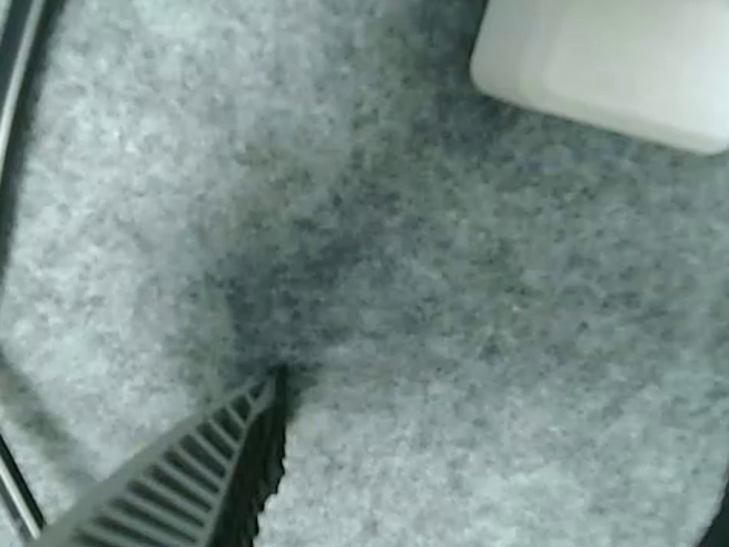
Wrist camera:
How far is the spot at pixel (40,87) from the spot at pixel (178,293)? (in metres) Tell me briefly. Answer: The distance from the spot at pixel (40,87) to the spot at pixel (178,293) is 0.036 m.
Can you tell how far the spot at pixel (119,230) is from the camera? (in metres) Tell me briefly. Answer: The distance from the camera to the spot at pixel (119,230) is 0.101 m.
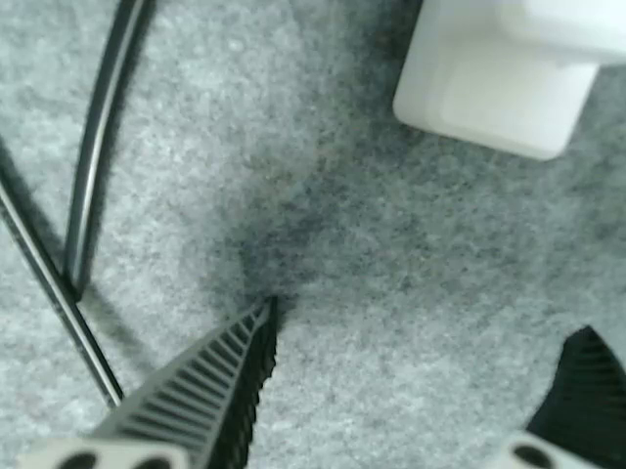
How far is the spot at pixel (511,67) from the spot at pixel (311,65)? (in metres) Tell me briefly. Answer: The distance from the spot at pixel (511,67) to the spot at pixel (311,65) is 0.039 m.
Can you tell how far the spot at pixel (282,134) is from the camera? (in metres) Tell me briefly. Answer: The distance from the camera to the spot at pixel (282,134) is 0.099 m.
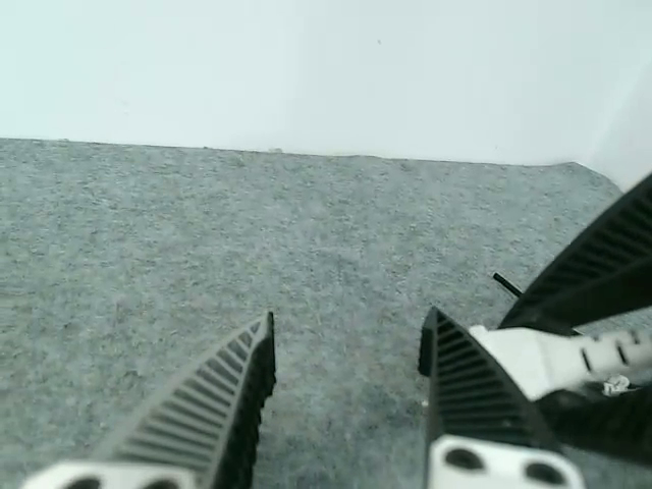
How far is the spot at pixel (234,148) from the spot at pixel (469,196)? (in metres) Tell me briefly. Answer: The distance from the spot at pixel (234,148) to the spot at pixel (469,196) is 0.262 m.
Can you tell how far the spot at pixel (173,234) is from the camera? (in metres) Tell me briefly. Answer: The distance from the camera to the spot at pixel (173,234) is 0.341 m.
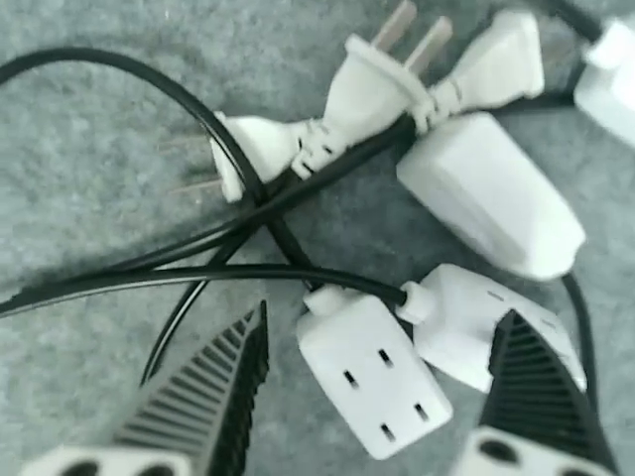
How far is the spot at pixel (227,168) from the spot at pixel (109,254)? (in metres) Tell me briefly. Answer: The distance from the spot at pixel (227,168) to the spot at pixel (109,254) is 0.045 m.
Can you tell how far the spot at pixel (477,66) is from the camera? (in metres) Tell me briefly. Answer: The distance from the camera to the spot at pixel (477,66) is 0.123 m.
